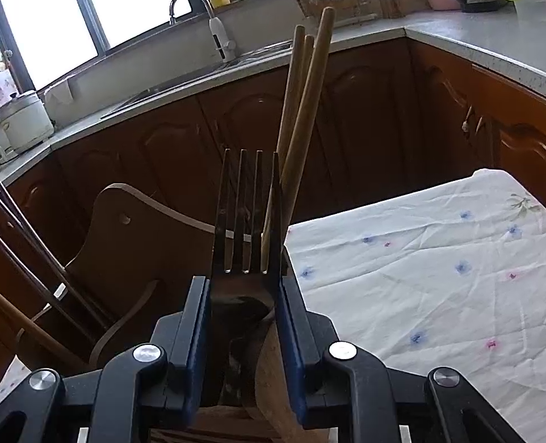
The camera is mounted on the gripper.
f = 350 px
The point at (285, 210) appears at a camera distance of 12.2 cm.
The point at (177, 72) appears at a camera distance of 156.8 cm.
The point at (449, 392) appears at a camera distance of 6.9 cm.
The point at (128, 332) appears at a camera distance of 14.3 cm.
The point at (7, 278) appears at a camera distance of 94.7 cm.
